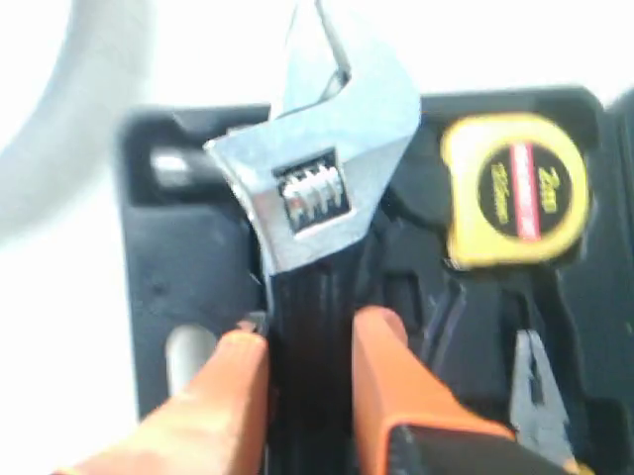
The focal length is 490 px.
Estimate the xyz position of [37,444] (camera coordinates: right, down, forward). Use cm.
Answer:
(-12.4, 10.2, 22.0)

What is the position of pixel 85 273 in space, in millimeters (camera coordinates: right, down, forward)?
(-104, 25, 223)

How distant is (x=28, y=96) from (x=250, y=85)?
0.310 ft

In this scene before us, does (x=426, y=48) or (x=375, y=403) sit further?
(x=426, y=48)

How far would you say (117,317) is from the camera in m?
0.224

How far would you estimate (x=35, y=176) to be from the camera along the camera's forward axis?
22.0 centimetres

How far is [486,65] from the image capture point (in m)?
0.228

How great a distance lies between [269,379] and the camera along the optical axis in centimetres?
11.2

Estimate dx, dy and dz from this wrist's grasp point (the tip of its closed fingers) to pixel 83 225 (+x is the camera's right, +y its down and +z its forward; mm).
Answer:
(-104, -28, 102)

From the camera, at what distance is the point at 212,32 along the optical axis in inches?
8.85

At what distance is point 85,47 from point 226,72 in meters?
0.063

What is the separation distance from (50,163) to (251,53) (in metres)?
0.103

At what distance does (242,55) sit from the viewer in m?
0.225

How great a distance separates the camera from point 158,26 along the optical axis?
0.735 feet

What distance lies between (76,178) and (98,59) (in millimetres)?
54

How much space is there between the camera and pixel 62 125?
22.0cm

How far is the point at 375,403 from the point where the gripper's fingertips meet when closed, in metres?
0.034

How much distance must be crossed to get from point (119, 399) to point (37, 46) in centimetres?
16.1

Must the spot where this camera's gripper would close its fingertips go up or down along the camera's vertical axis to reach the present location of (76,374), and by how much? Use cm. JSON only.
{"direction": "down", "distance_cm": 3.9}

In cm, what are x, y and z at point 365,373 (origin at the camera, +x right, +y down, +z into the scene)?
(1.0, 3.2, 10.0)

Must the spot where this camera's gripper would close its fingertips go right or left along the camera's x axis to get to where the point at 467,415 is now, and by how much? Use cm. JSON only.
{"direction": "right", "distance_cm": 2.4}

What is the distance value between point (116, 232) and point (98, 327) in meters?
0.044

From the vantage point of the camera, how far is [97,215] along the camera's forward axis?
223 mm

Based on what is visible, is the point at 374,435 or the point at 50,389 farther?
the point at 50,389

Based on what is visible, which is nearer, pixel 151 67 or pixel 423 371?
pixel 423 371
